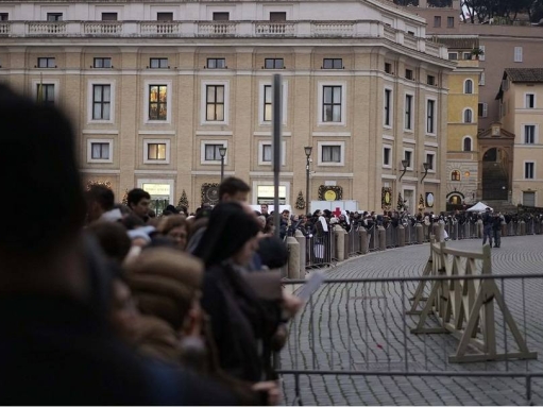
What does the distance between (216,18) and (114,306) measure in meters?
67.9

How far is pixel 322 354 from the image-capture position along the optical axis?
1087cm

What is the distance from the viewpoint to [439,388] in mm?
9949

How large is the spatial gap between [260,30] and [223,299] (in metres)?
62.5

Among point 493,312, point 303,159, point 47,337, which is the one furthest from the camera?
point 303,159

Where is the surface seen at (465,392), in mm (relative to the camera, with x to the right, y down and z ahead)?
(1868, 1817, 9654)

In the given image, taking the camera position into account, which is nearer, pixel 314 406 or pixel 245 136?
pixel 314 406

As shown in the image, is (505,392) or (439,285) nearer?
(505,392)

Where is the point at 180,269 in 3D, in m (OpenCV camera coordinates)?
(-0.32, 0.23, 3.46)

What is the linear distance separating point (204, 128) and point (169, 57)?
206 inches

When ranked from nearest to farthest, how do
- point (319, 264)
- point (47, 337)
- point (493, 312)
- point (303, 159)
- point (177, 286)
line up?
1. point (47, 337)
2. point (177, 286)
3. point (493, 312)
4. point (319, 264)
5. point (303, 159)

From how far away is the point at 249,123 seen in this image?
66300 millimetres

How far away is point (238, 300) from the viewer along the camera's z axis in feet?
17.0

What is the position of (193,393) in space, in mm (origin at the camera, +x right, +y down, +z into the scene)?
(-138, 338, 1778)

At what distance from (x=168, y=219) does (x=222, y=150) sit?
146ft

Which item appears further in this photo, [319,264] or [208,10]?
[208,10]

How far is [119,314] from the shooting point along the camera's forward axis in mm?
2147

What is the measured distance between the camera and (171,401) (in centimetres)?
175

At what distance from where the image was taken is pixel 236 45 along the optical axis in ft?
216

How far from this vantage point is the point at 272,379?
604 centimetres

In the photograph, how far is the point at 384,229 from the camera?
1712 inches

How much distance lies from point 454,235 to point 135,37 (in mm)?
24845

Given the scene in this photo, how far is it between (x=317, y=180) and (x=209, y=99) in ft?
29.5
